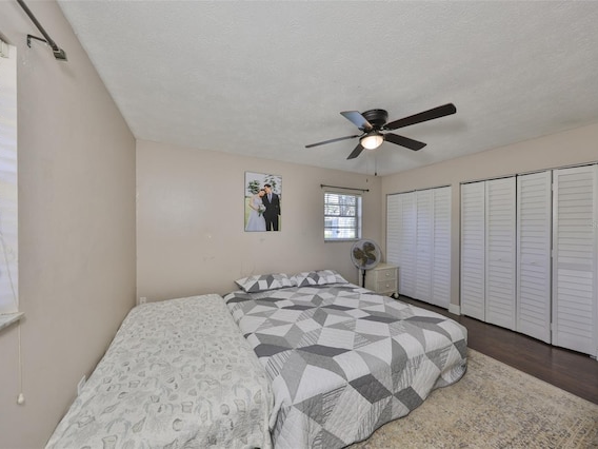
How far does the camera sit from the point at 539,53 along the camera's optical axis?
1415 mm

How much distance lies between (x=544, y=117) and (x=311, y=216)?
9.03 feet

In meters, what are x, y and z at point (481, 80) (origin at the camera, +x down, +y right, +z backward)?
(-1.00, 1.27, -1.65)

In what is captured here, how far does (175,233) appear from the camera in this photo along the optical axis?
110 inches

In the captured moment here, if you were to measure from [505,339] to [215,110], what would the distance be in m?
4.02

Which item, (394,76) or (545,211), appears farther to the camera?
(545,211)

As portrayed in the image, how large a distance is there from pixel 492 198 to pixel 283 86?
10.3ft

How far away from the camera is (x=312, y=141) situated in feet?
9.07

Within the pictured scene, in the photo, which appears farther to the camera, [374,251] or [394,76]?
[374,251]

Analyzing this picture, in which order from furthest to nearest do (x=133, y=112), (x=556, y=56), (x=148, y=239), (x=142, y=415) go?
(x=148, y=239)
(x=133, y=112)
(x=556, y=56)
(x=142, y=415)

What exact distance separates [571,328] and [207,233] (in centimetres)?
422

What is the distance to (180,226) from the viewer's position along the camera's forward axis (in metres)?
2.83

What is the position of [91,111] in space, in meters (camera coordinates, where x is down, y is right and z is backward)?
(-0.71, -1.32, -1.38)

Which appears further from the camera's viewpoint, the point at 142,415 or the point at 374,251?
the point at 374,251

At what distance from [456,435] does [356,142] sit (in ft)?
8.90

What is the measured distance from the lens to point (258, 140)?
270 centimetres

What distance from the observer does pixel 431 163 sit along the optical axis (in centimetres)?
375

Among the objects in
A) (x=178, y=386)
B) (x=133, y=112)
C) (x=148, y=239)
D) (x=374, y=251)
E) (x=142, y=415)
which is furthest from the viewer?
(x=374, y=251)

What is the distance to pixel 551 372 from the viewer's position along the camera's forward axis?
2162mm

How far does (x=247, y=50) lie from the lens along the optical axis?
1.33 m

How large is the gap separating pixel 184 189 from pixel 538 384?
398cm

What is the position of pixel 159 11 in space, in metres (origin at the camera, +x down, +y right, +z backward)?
(-1.03, -0.68, -1.07)

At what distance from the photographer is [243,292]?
2.88 m
